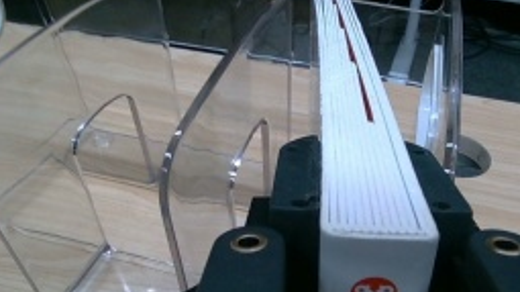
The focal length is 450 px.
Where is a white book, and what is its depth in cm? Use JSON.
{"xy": [378, 227], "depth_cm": 6.8}
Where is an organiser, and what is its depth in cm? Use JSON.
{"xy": [113, 158], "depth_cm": 31.1}
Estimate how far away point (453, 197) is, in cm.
8.1
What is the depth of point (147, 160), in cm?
28.5
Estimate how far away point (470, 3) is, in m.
1.86
